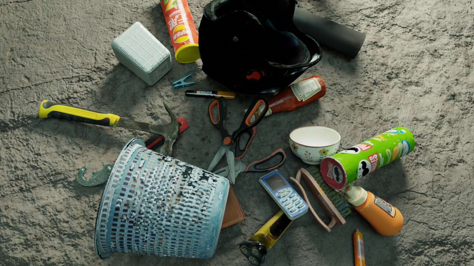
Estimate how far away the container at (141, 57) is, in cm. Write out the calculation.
Edges: (121, 33), (164, 75)
Real span across the line of sight: about 14.4 cm
Apparent span = sqrt((164 - 121)^2 + (75 - 33)^2) = 60 px
Focal length: about 340 px
Distance from the camera = focal length * real span / apparent span = 340 * 14.4 / 60 = 81.6 cm
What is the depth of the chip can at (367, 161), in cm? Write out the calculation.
Edges: (323, 178), (412, 133)
Real span across the line of sight: about 22.1 cm
Apparent span = sqrt((412 - 323)^2 + (178 - 133)^2) = 100 px
Distance from the camera = focal length * real span / apparent span = 340 * 22.1 / 100 = 75.1 cm
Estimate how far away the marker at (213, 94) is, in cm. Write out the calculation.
Edges: (185, 92), (235, 95)
Real span across the line of sight: about 12.4 cm
Apparent span = sqrt((235 - 185)^2 + (95 - 92)^2) = 50 px
Distance from the camera = focal length * real span / apparent span = 340 * 12.4 / 50 = 84.3 cm
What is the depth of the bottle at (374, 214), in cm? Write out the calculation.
Edges: (349, 185), (396, 234)
Real span across the line of sight: about 14.4 cm
Apparent span = sqrt((396 - 349)^2 + (234 - 185)^2) = 68 px
Distance from the camera = focal length * real span / apparent span = 340 * 14.4 / 68 = 72.0 cm
